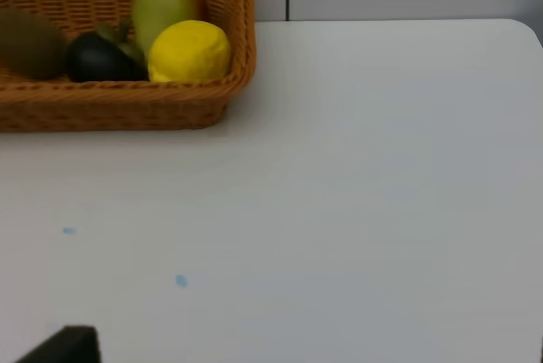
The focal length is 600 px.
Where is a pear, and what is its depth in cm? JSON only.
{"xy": [167, 1], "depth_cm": 54.6}
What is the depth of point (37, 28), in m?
0.544
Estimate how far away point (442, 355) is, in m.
0.400
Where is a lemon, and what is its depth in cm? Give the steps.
Location: (191, 51)
Edges: (151, 51), (231, 51)
Apparent span = 231 - 151 = 80 px
True span ≈ 6.7 cm
Distance from the camera = focal length · true span / apparent span = 600 · 6.7 / 80 = 50.2 cm
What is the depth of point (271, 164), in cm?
51.9
